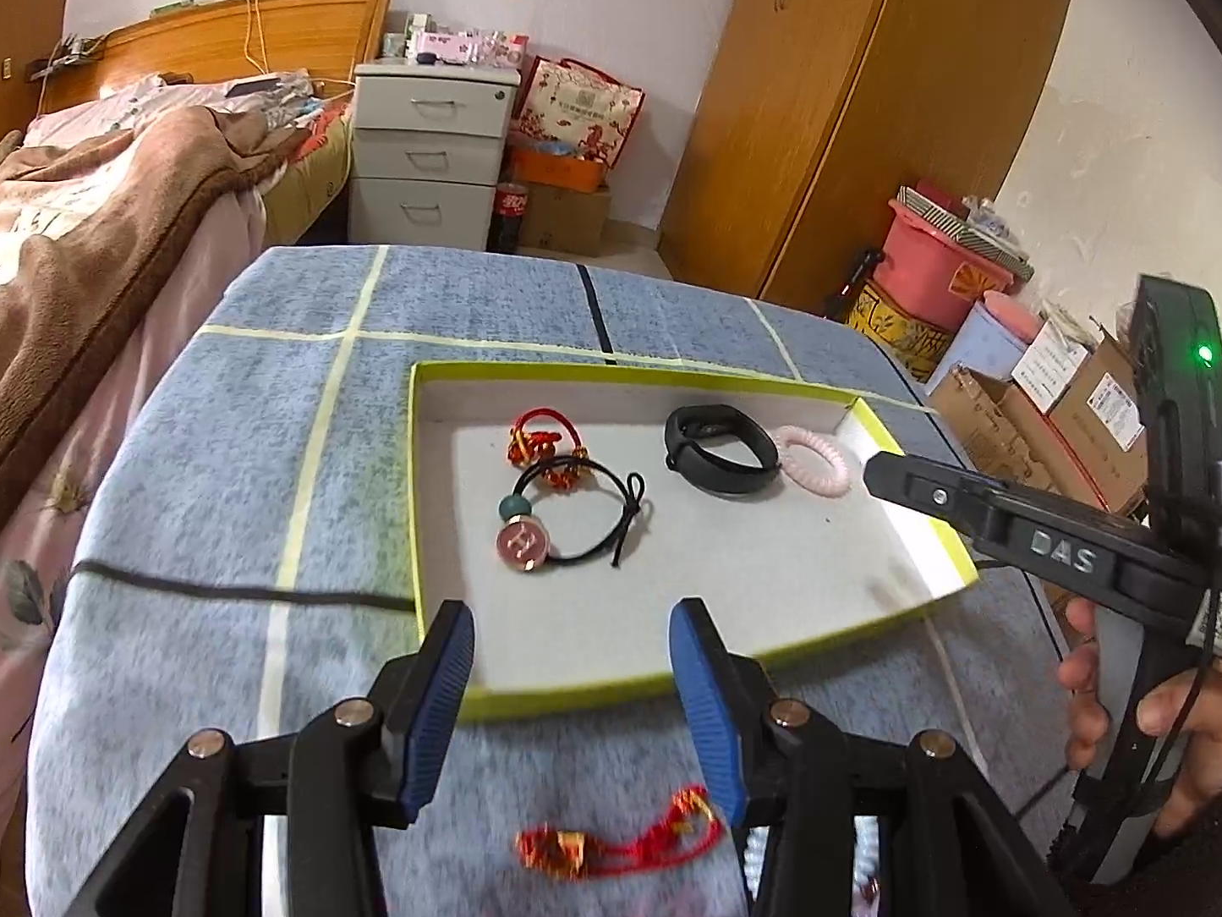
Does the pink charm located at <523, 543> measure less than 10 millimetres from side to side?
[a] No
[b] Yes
a

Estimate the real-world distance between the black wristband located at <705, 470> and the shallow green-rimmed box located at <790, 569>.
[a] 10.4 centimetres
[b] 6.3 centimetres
b

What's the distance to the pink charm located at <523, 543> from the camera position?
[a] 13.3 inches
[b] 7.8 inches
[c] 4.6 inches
b

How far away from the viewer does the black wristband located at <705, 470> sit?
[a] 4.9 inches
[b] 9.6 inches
b

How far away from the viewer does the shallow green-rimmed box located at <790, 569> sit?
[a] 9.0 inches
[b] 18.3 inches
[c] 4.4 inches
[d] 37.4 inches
a

